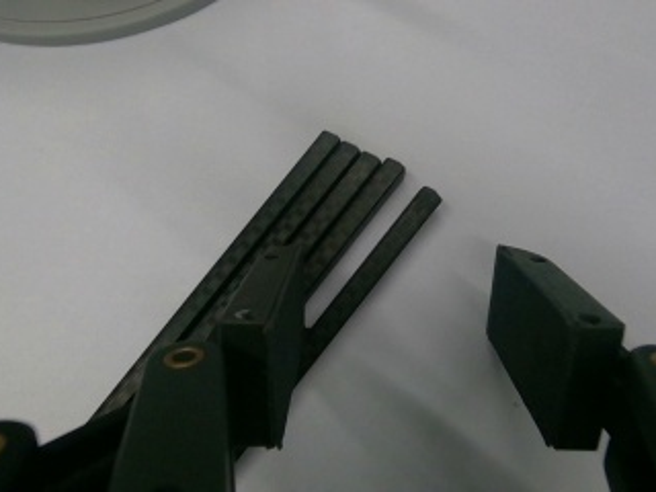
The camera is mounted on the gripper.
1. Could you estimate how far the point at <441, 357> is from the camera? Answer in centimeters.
About 10.7 cm
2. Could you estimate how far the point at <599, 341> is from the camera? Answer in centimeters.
About 6.2 cm
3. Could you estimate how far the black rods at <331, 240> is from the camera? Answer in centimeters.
About 11.5 cm
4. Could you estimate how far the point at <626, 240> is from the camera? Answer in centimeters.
About 11.3 cm
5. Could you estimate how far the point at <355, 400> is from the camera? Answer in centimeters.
About 10.6 cm
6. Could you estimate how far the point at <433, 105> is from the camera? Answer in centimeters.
About 13.1 cm
